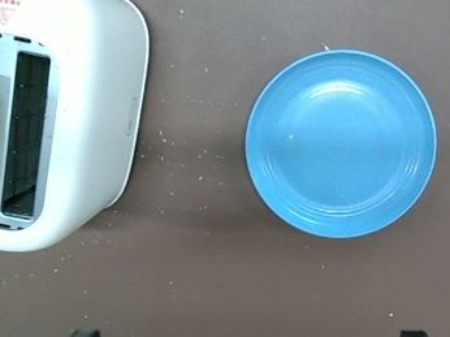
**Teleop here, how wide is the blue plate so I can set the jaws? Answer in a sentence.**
Measured across, the blue plate comes to 0.197 metres.

